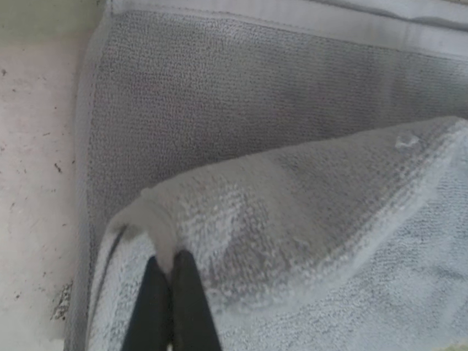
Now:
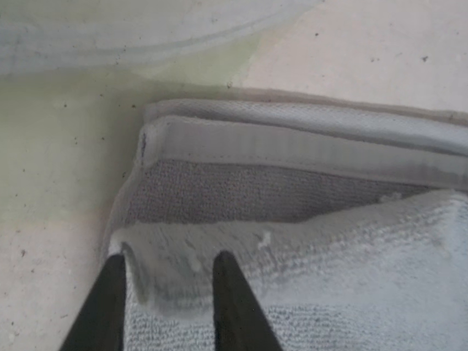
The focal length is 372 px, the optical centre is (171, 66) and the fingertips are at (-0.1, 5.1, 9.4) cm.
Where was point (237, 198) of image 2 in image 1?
[202, 48]
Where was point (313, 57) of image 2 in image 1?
out of view
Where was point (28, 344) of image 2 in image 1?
[13, 158]
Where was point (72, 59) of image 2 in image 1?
out of view
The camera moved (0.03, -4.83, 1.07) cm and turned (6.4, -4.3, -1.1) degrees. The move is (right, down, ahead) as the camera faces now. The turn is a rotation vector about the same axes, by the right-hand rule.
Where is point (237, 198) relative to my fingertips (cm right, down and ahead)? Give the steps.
In image 1: (202, 48)
Lens distortion: small, but non-square pixels can throw off triangulation
Estimated depth ≈ 15.5 cm
Right of the camera ≈ 2.7 cm
Down from the camera ≈ 5.1 cm
Offset = (right, down, depth) - fingertips = (2.7, 5.1, 15.5) - (-0.1, 5.1, 9.4) = (2.8, 0.0, 6.1) cm
Is that point where the fingertips would close? no
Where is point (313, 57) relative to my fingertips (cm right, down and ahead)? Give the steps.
In image 1: out of view, so can't triangulate
Estimated depth ≈ 16.8 cm
Right of the camera = (x - centre x) · depth / focal length = (313 - 171) · 16.8 / 372 = 6.4 cm
Down from the camera = (y - centre y) · depth / focal length = (57 - 66) · 16.8 / 372 = -0.4 cm
Offset = (right, down, depth) - fingertips = (6.4, -0.4, 16.8) - (-0.1, 5.1, 9.4) = (6.5, -5.5, 7.4) cm
Is that point where the fingertips would close? no
